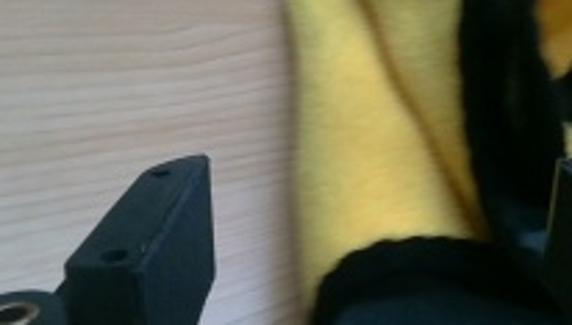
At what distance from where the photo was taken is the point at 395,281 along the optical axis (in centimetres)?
16.2

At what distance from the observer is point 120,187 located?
0.173m

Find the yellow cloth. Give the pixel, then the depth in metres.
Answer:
[387,70], 0.199 metres

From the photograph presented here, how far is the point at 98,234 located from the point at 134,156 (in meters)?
0.107

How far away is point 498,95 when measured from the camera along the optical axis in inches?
6.34

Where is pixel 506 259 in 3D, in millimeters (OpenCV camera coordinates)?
(61, 27, 162)

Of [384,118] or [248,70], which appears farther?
[248,70]

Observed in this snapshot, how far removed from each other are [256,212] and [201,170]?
8.5 centimetres

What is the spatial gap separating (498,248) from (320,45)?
3.75 inches

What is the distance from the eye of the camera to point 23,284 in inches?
5.78

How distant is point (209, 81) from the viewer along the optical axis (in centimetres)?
21.3

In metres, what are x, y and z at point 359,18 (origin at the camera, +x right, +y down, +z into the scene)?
(0.027, -0.052, 0.217)

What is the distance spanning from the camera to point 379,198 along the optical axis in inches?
6.63

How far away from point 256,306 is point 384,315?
0.034 metres

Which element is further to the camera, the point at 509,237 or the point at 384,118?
the point at 384,118

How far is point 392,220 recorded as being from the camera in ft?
0.539

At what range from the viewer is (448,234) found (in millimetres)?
164

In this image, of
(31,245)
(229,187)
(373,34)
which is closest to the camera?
(31,245)
